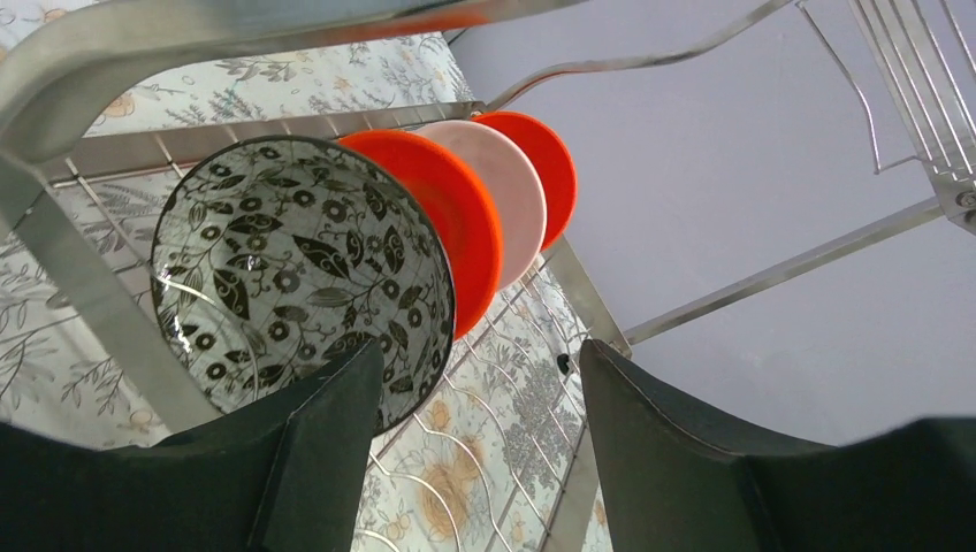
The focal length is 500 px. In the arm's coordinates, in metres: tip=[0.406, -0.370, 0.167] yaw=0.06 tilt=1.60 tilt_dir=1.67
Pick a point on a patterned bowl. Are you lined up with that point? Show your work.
Patterned bowl: at (296, 236)
Where the gripper would land if it went straight down: (221, 468)
Gap right in the image ~ -0.035 m (measured parallel to the ground, though from here the point appears right of the landing spot)
Gap up in the image ~ 0.074 m
Image right, in the arm's axes = (cos(yaw), sin(yaw)) = (cos(0.06), sin(0.06)) = (0.998, 0.060)
Image up, in the arm's axes = (-sin(yaw), cos(yaw)) = (-0.060, 0.998)
Move = gap right * image right + gap up * image up = -0.035 * (0.998, 0.060) + 0.074 * (-0.060, 0.998) = (-0.039, 0.072) m
Target = tip + move = (0.406, -0.370) + (-0.039, 0.072) = (0.367, -0.298) m
Distance to move = sqrt((-0.039)**2 + 0.072**2) = 0.082 m
Lined up (within 0.02 m)? 0.082 >= 0.02, so no
